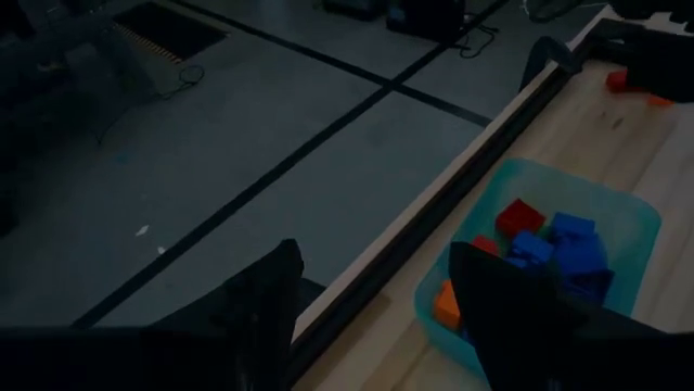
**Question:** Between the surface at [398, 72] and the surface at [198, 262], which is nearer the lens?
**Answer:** the surface at [198, 262]

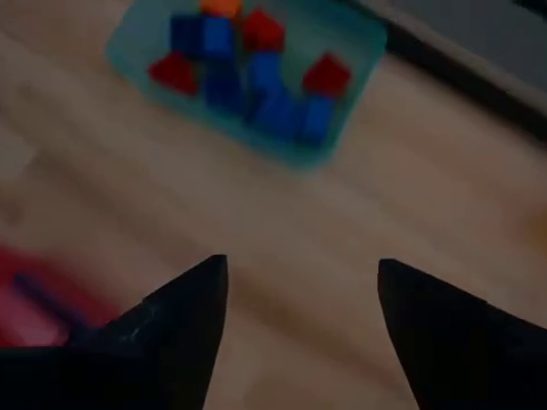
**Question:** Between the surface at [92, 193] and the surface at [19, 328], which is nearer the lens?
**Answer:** the surface at [19, 328]

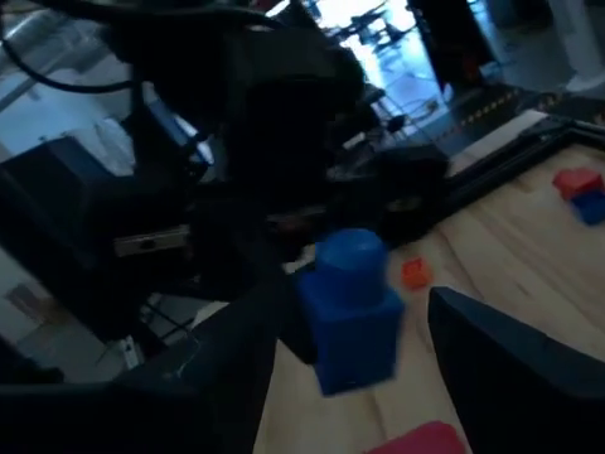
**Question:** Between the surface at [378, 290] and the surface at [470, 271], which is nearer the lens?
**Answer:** the surface at [378, 290]

